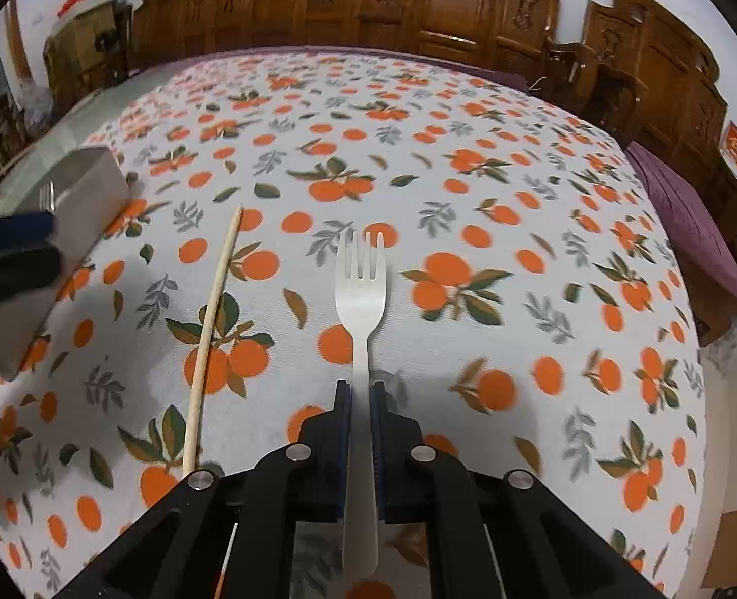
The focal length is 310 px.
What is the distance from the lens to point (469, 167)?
0.236 metres

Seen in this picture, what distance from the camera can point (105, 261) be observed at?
171 mm

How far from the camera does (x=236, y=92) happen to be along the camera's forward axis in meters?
0.332

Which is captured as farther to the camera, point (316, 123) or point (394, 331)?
point (316, 123)

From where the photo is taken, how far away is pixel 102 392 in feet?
0.400

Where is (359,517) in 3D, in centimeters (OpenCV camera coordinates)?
(-0.3, 7.6, 9.1)

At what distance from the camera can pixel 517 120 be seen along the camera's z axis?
0.314m

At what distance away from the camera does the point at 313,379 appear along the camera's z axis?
137 millimetres

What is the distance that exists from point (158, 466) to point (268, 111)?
0.337 metres

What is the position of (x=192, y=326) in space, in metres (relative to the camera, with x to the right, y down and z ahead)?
(-0.093, 0.013, 0.148)

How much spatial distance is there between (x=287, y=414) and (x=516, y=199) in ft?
0.714

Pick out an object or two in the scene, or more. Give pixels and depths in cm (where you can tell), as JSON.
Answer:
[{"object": "cardboard box", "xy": [733, 546]}, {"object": "white fork", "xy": [361, 287], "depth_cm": 15.8}, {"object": "single wooden chopstick", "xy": [211, 322], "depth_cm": 14.8}]

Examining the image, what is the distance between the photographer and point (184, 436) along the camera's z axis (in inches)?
4.61

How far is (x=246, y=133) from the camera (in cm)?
25.9

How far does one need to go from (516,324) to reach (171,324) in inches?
7.44

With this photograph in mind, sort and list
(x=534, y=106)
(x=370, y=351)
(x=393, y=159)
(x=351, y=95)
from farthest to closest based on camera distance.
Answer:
(x=534, y=106) → (x=351, y=95) → (x=393, y=159) → (x=370, y=351)

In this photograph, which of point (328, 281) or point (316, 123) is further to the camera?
point (316, 123)

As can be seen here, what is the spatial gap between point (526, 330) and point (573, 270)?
72 millimetres
